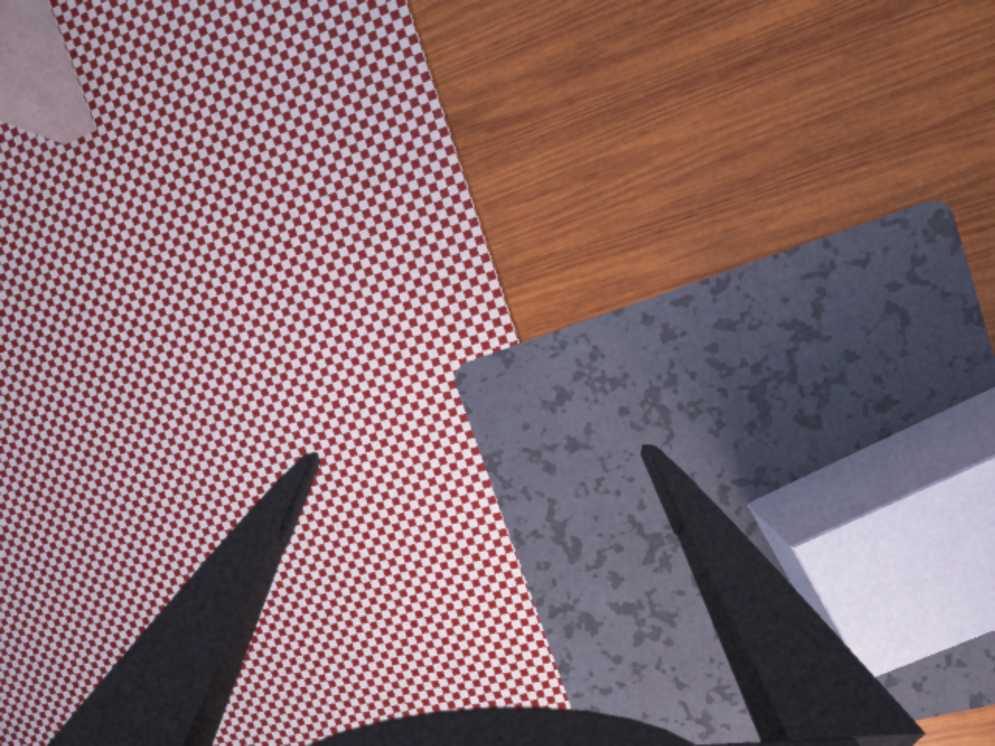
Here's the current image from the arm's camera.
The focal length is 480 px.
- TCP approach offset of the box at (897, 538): 0.008 m
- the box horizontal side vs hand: right
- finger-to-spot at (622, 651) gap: 0.188 m
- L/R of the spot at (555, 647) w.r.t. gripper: right
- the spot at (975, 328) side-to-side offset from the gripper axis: right by 0.234 m
